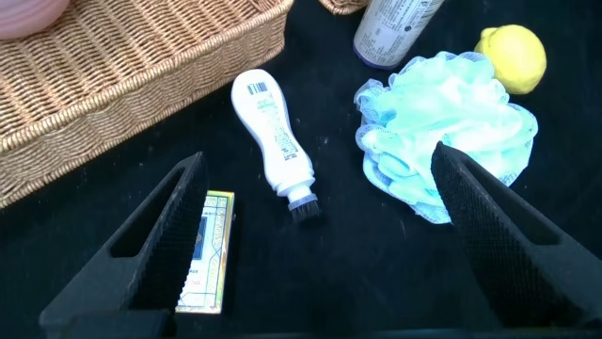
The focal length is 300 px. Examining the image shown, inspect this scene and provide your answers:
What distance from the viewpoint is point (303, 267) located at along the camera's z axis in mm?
267

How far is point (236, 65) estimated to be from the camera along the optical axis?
304 millimetres

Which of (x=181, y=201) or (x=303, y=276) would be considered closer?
(x=181, y=201)

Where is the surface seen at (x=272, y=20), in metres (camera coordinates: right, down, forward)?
(-0.022, -0.139, 0.284)

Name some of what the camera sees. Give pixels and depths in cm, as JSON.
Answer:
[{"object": "white brush-tipped bottle", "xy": [274, 141], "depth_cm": 26.8}]

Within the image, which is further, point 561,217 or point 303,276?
point 561,217

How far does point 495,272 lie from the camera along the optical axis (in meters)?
0.085

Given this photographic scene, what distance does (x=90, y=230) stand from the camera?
0.827 feet

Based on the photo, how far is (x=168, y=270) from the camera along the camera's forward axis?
8.3 cm

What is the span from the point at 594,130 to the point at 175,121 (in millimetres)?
499

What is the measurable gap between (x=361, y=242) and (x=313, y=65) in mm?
200

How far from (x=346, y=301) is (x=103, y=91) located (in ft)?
0.842

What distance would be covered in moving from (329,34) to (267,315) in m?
0.311

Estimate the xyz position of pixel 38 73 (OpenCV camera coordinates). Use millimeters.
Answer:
(-237, -87, 277)

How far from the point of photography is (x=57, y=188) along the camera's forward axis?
259 millimetres

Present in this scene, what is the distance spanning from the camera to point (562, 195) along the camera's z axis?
338mm

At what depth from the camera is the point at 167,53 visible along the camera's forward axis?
309 mm

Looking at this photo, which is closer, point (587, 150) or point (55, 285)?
point (55, 285)
